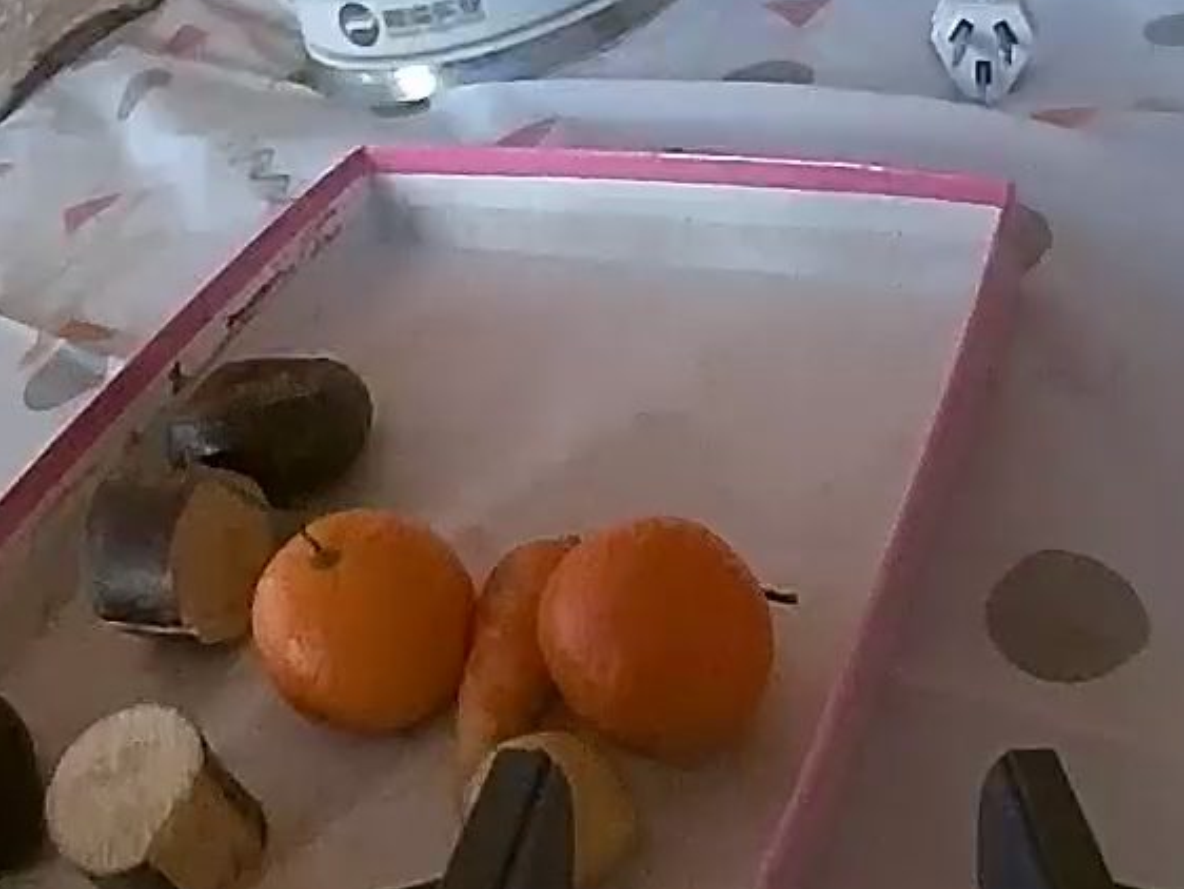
the shallow pink-rimmed white tray seen at (x=584, y=340) is the destination; in depth from the camera, the orange seen at (x=654, y=616) goes farther
The shallow pink-rimmed white tray seen at (x=584, y=340) is the target; the vertical direction the orange seen at (x=654, y=616) needs to travel in the image is up.
